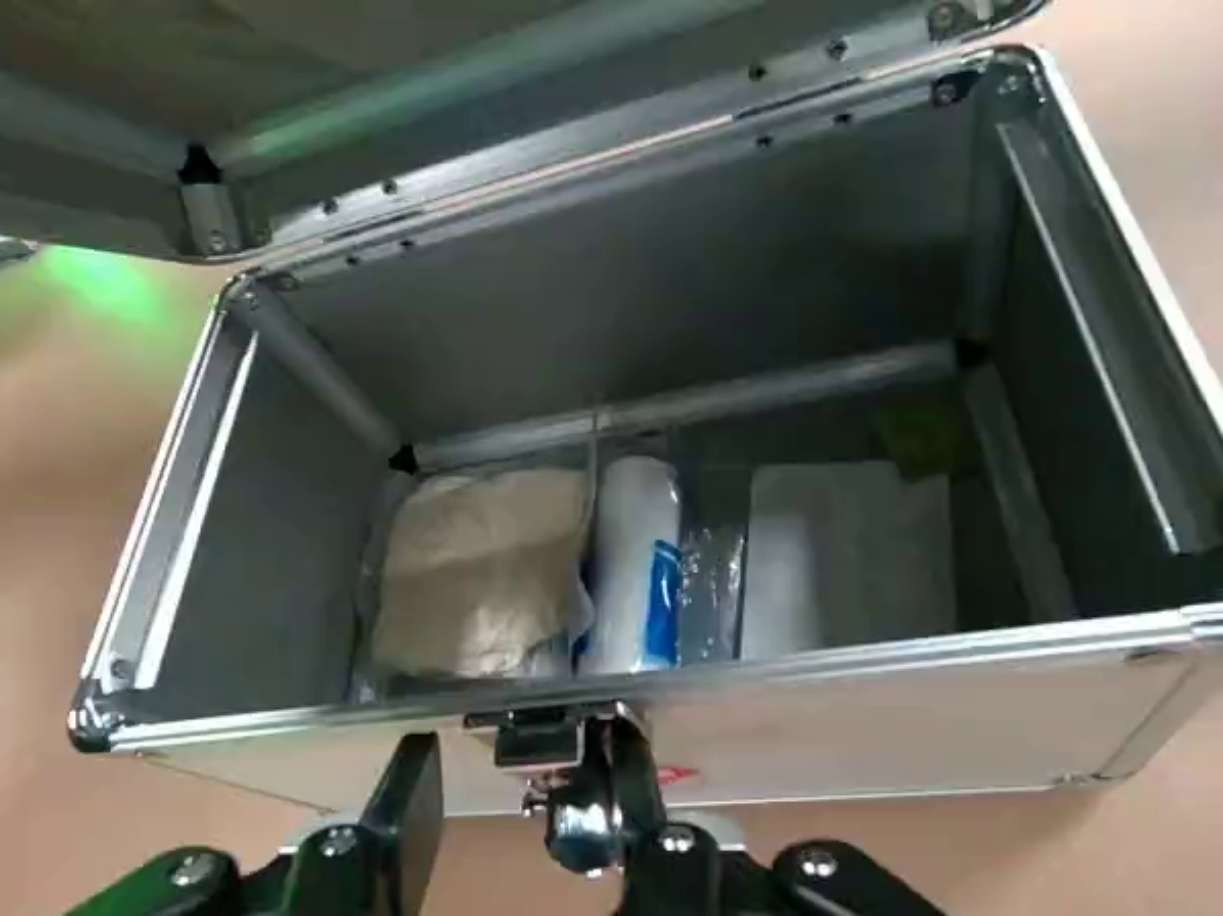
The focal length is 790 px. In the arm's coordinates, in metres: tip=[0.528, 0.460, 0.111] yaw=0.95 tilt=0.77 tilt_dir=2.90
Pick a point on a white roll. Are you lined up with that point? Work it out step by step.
White roll: pixel (639, 501)
Going straight down, the gripper lands at: (527, 771)
Gap right in the image ≈ 0.006 m
Gap up in the image ≈ 0.109 m
Image right, in the arm's axes = (cos(yaw), sin(yaw)) = (cos(0.95), sin(0.95)) = (0.582, 0.813)
Image up, in the arm's axes = (-sin(yaw), cos(yaw)) = (-0.813, 0.582)
Move = gap right × image right + gap up × image up = 0.006 × (0.582, 0.813) + 0.109 × (-0.813, 0.582) = (-0.085, 0.068) m
New position = tip + move = (0.528, 0.460) + (-0.085, 0.068) = (0.443, 0.528) m
Length of the move = √((-0.085)² + 0.068²) = 0.109 m
Lined up (within 0.02 m)? 0.109 ≥ 0.02, so no
